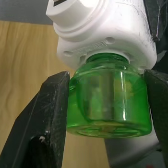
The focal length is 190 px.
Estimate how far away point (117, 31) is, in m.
0.09
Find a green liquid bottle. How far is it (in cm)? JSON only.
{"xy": [108, 109], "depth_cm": 8.3}
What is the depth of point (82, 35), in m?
0.09
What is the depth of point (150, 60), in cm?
10.6
